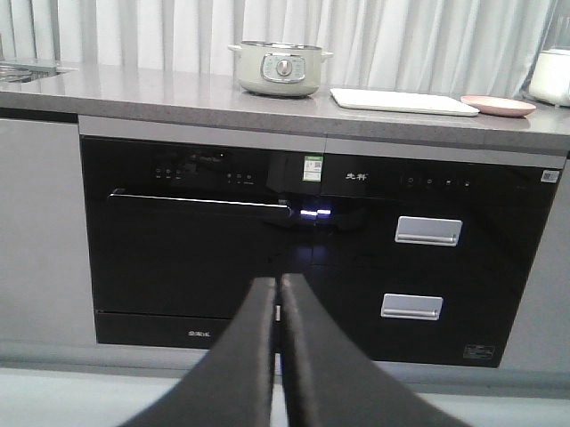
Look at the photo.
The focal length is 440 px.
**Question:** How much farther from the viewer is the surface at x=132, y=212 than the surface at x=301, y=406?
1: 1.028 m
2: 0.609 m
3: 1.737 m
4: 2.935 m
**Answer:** 1: 1.028 m

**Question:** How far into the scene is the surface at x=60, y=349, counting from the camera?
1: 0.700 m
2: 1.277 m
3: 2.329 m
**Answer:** 2: 1.277 m

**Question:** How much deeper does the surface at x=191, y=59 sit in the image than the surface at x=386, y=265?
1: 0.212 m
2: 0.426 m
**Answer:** 2: 0.426 m

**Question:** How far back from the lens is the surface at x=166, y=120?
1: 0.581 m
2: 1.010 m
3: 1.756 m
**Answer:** 2: 1.010 m

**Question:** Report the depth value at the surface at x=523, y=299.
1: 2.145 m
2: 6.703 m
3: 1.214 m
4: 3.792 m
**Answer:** 3: 1.214 m

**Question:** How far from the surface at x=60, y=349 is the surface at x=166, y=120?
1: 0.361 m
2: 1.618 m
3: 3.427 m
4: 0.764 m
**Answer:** 4: 0.764 m

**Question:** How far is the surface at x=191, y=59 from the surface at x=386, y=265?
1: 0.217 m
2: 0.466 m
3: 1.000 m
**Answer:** 3: 1.000 m

